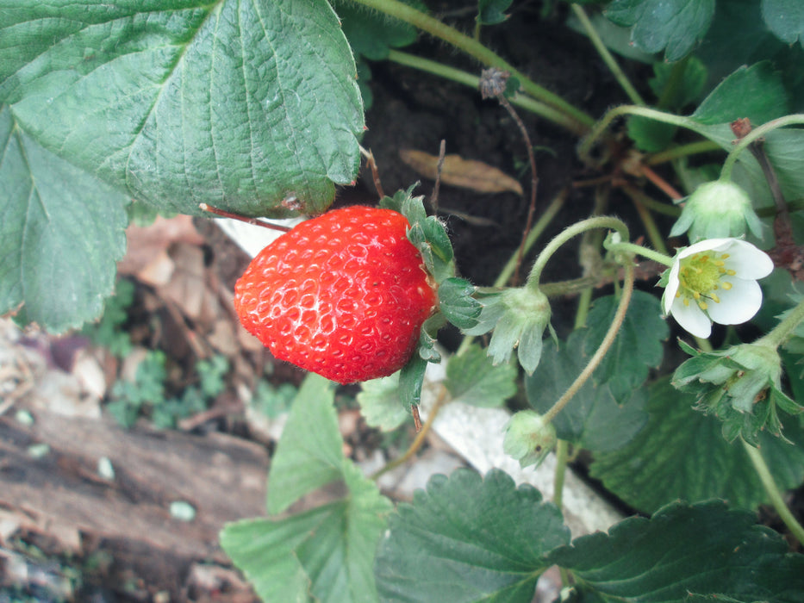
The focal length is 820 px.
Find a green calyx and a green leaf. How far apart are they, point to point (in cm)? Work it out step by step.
Green calyx: at (738, 388), depth ≈ 12.4 cm
Green leaf: at (306, 446), depth ≈ 20.6 cm
Offset across the image ≈ 7.9 cm
Depth offset = 20.6 - 12.4 = 8.2 cm
Distance = √(offset across the image² + depth offset²) = √(7.9² + 8.2²) = 11.4 cm
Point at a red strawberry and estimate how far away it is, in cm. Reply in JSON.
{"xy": [339, 294], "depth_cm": 13.2}
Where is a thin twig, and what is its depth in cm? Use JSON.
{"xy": [533, 182], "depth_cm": 16.8}
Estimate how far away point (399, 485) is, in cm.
23.3
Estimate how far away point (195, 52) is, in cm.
13.8
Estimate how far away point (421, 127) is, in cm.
18.7
